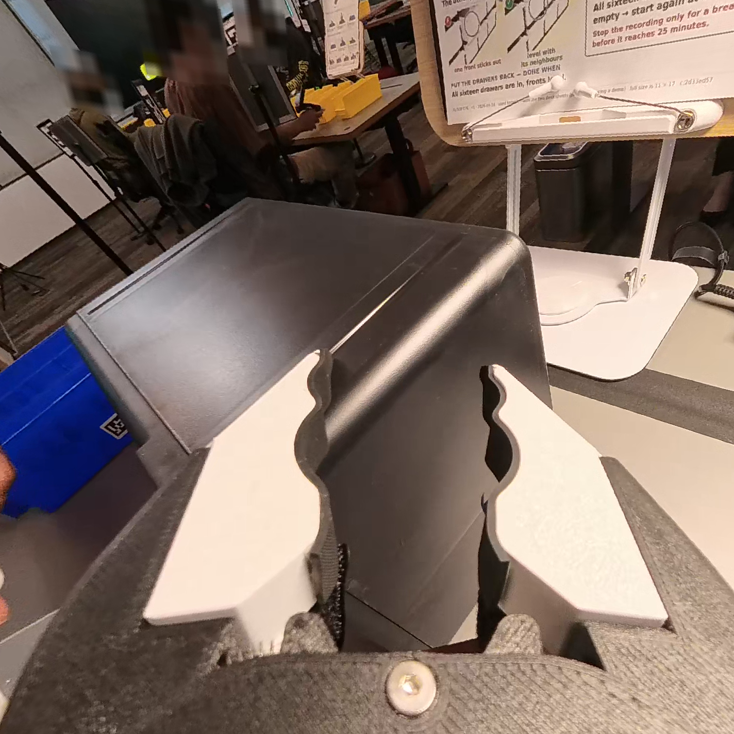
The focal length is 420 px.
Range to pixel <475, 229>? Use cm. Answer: Approx. 18.3 centimetres
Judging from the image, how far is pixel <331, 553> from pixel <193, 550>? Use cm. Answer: Approx. 2.3 centimetres
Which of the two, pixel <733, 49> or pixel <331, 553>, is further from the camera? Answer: Pixel <733, 49>
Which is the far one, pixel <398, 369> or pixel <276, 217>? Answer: Pixel <276, 217>
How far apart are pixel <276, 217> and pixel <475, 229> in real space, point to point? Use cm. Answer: Approx. 14.5 centimetres
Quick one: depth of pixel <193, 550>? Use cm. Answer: Approx. 7.2 centimetres
